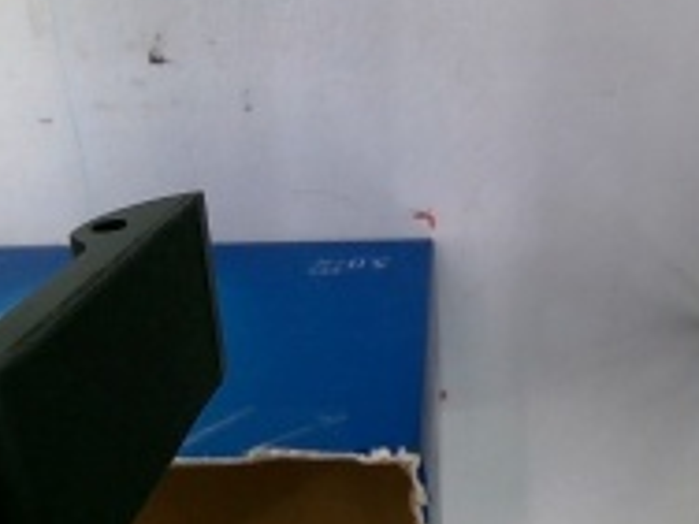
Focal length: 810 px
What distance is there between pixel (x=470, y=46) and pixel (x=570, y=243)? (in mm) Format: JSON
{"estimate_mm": 105}
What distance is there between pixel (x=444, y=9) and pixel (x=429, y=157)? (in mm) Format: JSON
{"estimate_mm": 67}
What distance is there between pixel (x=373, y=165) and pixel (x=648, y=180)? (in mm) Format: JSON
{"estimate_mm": 129}
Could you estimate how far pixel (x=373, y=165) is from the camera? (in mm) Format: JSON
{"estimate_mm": 373}
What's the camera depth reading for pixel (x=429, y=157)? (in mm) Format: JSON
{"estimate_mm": 369}
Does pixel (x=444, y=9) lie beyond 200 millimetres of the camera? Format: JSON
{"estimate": true}
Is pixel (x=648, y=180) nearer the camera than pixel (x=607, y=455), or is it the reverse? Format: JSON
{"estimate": "pixel (x=648, y=180)"}
